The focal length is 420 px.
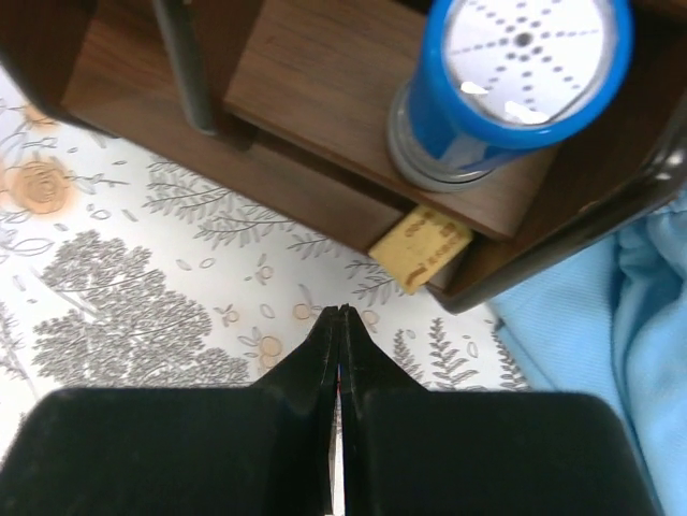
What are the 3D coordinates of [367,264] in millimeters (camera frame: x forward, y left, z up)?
(209, -12, -1)

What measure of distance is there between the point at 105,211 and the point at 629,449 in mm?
233

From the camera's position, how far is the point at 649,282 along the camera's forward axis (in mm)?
180

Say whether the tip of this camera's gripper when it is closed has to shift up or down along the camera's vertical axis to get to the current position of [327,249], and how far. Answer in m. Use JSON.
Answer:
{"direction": "up", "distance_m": 0.025}

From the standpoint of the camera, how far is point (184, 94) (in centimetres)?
11.0

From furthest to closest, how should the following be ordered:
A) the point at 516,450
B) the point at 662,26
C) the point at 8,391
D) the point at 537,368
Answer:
the point at 8,391
the point at 537,368
the point at 662,26
the point at 516,450

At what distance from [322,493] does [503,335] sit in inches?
6.18

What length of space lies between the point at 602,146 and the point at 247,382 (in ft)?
0.604

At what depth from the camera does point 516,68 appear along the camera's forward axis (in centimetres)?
5.6

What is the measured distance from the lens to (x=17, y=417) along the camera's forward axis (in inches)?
8.69

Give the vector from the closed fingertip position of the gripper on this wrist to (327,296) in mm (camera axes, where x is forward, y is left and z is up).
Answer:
(61, 7, 2)

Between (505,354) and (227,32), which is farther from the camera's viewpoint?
(505,354)

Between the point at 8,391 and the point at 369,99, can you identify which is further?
the point at 8,391

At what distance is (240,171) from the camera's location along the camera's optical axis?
0.163 metres

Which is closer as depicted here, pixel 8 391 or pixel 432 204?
pixel 432 204

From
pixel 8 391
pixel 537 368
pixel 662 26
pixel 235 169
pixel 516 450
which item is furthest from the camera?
pixel 8 391

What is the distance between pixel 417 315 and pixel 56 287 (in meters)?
0.185

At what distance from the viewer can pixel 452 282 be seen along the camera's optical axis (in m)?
0.161

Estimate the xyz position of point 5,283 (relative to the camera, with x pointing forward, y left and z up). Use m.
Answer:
(0.216, 0.175, -0.011)

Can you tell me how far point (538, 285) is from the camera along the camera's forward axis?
0.197m

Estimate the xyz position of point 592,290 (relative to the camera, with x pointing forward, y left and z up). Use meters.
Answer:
(0.197, -0.117, -0.013)

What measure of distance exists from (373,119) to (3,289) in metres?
0.216

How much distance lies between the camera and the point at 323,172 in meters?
0.162

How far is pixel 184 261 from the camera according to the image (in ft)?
0.695

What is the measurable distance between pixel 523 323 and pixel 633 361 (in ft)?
0.160

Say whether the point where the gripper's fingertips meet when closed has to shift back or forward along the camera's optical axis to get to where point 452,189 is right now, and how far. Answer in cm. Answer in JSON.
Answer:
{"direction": "back", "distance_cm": 4.1}

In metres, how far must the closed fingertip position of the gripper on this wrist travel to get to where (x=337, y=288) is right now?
0.061
